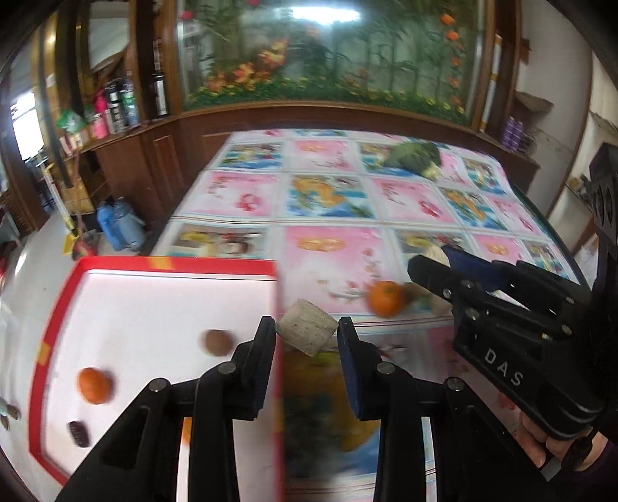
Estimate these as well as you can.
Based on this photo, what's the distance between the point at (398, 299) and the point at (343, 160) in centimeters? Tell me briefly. Roughly 34.8 cm.
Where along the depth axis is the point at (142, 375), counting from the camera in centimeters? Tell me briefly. Estimated at 15.3 cm.
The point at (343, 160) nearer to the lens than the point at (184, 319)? no
